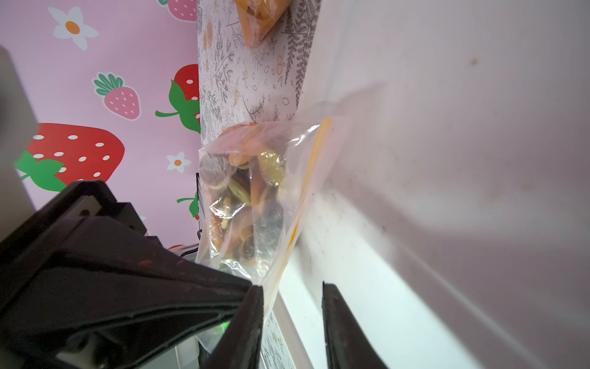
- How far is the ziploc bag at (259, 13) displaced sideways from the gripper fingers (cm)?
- left: 2.4 cm
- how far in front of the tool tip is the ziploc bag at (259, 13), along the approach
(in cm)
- 11.8 cm
